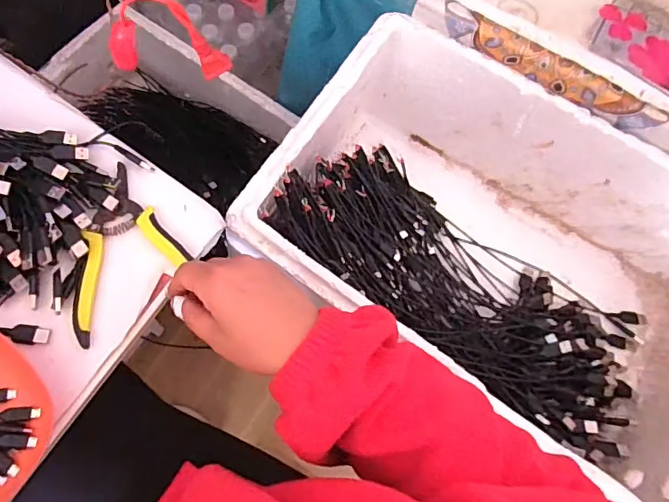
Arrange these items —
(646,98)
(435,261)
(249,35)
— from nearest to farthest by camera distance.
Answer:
1. (646,98)
2. (435,261)
3. (249,35)

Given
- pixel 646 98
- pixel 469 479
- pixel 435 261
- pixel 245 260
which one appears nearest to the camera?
pixel 469 479

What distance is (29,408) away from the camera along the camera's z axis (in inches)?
15.56

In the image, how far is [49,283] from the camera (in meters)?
0.409

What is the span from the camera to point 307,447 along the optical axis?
0.324 m

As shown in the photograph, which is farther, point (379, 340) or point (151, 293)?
point (151, 293)

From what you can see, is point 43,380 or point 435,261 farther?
point 435,261

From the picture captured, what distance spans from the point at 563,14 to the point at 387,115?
0.252 meters

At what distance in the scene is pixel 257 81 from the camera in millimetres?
975

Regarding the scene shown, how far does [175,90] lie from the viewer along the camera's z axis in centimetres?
99.0

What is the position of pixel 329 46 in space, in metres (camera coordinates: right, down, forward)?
(-0.009, -0.311, 0.728)

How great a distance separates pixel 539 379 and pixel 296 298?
41.4cm

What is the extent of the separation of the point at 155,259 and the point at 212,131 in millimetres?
550

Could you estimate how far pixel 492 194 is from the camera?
765 mm

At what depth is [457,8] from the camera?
0.565m

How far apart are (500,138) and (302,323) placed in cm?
44.1

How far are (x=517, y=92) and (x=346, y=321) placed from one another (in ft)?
1.253

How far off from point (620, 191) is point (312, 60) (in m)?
0.437

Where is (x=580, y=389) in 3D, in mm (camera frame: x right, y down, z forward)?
(276, 153, 663)

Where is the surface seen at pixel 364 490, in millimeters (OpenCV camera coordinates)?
(13, 133, 313)

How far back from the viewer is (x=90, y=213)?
44.2 centimetres

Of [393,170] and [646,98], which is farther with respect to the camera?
[393,170]

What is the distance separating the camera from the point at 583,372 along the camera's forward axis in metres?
0.674
